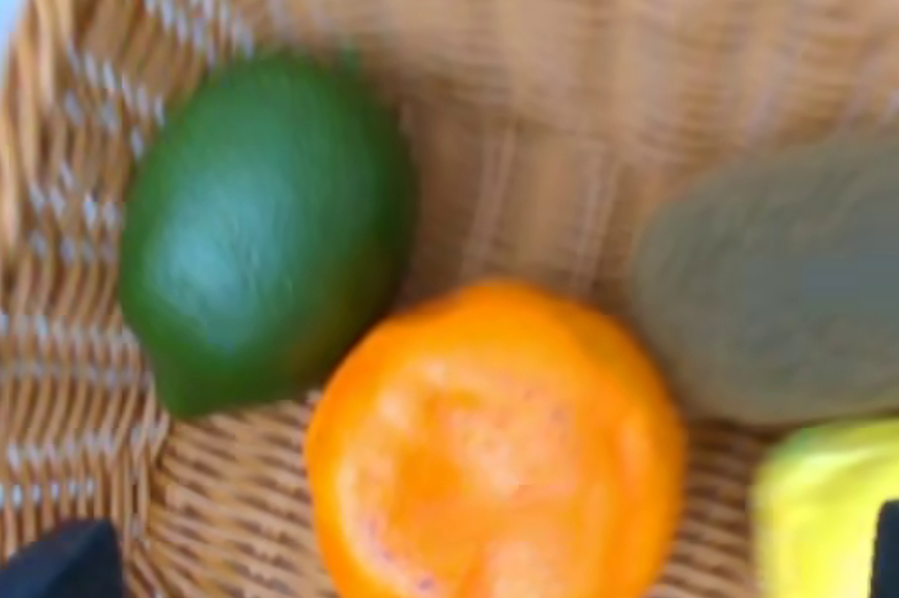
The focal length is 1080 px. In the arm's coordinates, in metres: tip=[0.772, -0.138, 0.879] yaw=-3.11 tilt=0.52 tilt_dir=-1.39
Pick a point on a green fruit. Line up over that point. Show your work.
Green fruit: pixel (271, 223)
Where the gripper would land: (507, 479)
Gap right in the picture ~ -0.048 m
Gap up in the picture ~ 0.056 m
Picture right, in the arm's axes = (cos(yaw), sin(yaw)) = (cos(-3.11), sin(-3.11)) = (-1.000, -0.032)
Picture up, in the arm's axes = (-sin(yaw), cos(yaw)) = (0.032, -1.000)
Move = gap right * picture right + gap up * picture up = -0.048 * (-1.000, -0.032) + 0.056 * (0.032, -1.000) = (0.050, -0.054) m
Target = tip + move = (0.772, -0.138) + (0.050, -0.054) = (0.822, -0.192) m
Distance to move = sqrt(0.050**2 + (-0.054)**2) = 0.074 m
Lined up to begin with (within 0.02 m)? 0.074 >= 0.02, so no
